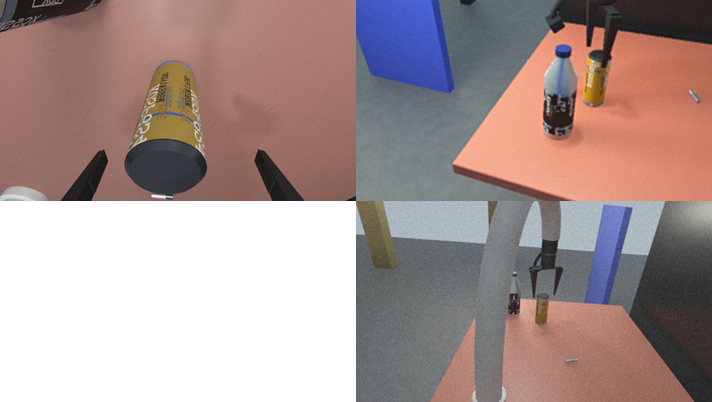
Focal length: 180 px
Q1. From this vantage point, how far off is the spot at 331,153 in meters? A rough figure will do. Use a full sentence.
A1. The spot at 331,153 lies at roughly 0.29 meters from the camera.

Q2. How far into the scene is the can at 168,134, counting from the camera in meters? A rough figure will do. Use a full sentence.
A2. The can at 168,134 has a depth from the camera of 0.10 meters.

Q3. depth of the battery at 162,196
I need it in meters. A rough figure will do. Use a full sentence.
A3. The range from the camera to the battery at 162,196 is 0.36 meters.

